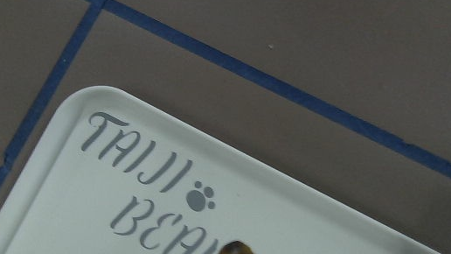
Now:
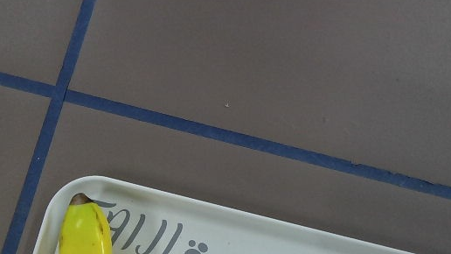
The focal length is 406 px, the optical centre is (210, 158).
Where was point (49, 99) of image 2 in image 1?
[88, 3]
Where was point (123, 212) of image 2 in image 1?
[134, 134]
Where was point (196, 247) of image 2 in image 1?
[201, 190]
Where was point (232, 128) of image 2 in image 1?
[272, 71]
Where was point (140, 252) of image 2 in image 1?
[141, 180]
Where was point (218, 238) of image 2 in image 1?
[227, 186]
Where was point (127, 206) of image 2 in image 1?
[139, 128]
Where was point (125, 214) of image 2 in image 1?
[135, 136]
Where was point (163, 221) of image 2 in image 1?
[173, 153]
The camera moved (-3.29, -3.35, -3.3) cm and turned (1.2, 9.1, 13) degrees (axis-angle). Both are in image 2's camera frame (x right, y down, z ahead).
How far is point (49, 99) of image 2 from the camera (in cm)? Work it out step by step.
In image 1: (88, 3)
Lens distortion: small
Corrected for the turn = (88, 3) rotated by (-1.2, -9.1, -13) degrees = (-19, 43)
Disparity in x = -19 - 49 = -68 px
Pixels from centre = -19 - 210 = -229 px
Depth = (focal length × move right - pixels from centre × move ahead) / disparity = (406 × (-3.29) - (-229) × (-3.3)) / (-68) = (-1335.74 - 755.7) / (-68) = -2091.44 / (-68) = 30.8 cm
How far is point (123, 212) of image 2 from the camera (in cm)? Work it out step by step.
In image 1: (134, 134)
Lens distortion: small
Corrected for the turn = (134, 134) rotated by (-1.2, -9.1, -13) degrees = (63, 168)
Disparity in x = 63 - 123 = -60 px
Pixels from centre = 63 - 210 = -147 px
Depth = (focal length × move right - pixels from centre × move ahead) / disparity = (406 × (-3.29) - (-147) × (-3.3)) / (-60) = (-1335.74 - 485.1) / (-60) = -1820.84 / (-60) = 30.3 cm
